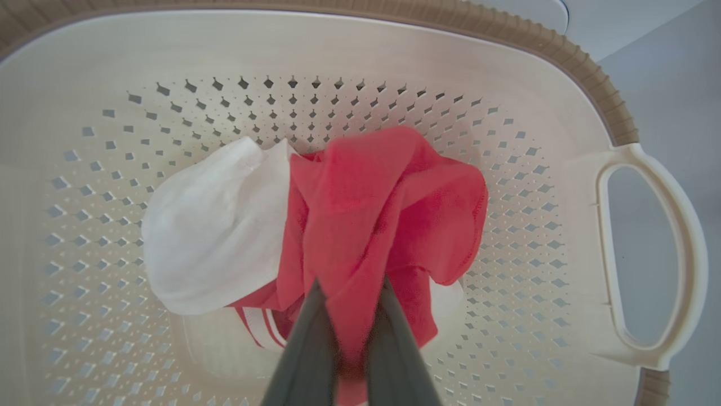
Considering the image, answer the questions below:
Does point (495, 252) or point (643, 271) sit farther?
point (643, 271)

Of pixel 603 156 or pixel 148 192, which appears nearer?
pixel 603 156

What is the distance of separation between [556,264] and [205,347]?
0.24 m

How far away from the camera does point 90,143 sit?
0.386 feet

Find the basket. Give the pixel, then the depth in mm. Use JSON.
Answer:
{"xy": [569, 57], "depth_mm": 116}

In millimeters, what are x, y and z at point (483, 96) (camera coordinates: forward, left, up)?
(148, -67, 56)

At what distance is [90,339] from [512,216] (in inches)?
9.78

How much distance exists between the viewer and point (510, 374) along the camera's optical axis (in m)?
0.17

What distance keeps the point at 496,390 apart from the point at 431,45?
206mm

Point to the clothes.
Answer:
(389,208)

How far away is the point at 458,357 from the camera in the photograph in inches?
7.94

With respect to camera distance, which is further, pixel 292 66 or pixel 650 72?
pixel 650 72

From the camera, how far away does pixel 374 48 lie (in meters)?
0.12

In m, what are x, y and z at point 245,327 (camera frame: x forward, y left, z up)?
(0.197, 0.083, -0.094)

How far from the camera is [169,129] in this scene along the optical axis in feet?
0.47

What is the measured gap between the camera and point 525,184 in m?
0.17

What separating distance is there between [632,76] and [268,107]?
1.583 feet

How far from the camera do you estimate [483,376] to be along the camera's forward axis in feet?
0.60

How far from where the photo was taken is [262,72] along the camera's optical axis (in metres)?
0.13
